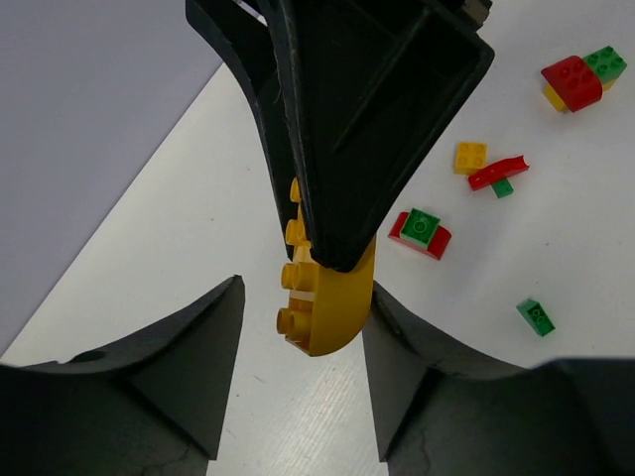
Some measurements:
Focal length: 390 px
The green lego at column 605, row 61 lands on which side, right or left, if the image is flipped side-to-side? left
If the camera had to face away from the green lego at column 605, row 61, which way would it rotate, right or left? left
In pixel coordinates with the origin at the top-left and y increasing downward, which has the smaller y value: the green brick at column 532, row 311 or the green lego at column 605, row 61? the green lego
